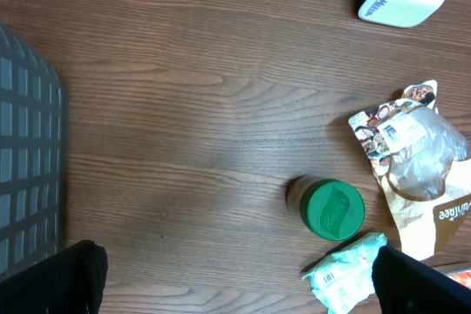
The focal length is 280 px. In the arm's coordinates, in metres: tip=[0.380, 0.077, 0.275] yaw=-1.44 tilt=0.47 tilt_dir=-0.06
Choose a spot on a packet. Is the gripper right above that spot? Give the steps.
Packet: pixel (426, 170)
Going straight down, the gripper lands at: (216, 183)
Gap right in the image ~ 0.267 m
Gap up in the image ~ 0.021 m
Image right, in the arm's axes = (cos(yaw), sin(yaw)) = (cos(-1.44), sin(-1.44)) = (0.130, -0.991)
Image up, in the arm's axes = (-sin(yaw), cos(yaw)) = (0.991, 0.130)
Move = gap right * image right + gap up * image up = 0.267 * (0.130, -0.991) + 0.021 * (0.991, 0.130) = (0.056, -0.262) m
Goal = tip + move = (0.380, 0.077) + (0.056, -0.262) = (0.436, -0.185) m
Distance to move = sqrt(0.056**2 + (-0.262)**2) = 0.268 m
Lined up (within 0.02 m)? 0.268 >= 0.02, so no
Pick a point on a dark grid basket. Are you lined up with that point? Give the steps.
Dark grid basket: pixel (12, 99)
Going straight down, the gripper lands at: (216, 183)
Gap right in the image ~ -0.165 m
Gap up in the image ~ 0.078 m
Image right, in the arm's axes = (cos(yaw), sin(yaw)) = (cos(-1.44), sin(-1.44)) = (0.130, -0.991)
Image up, in the arm's axes = (-sin(yaw), cos(yaw)) = (0.991, 0.130)
Move = gap right * image right + gap up * image up = -0.165 * (0.130, -0.991) + 0.078 * (0.991, 0.130) = (0.056, 0.174) m
Goal = tip + move = (0.380, 0.077) + (0.056, 0.174) = (0.436, 0.251) m
Distance to move = sqrt(0.056**2 + 0.174**2) = 0.183 m
Lined up (within 0.02 m)? 0.183 >= 0.02, so no
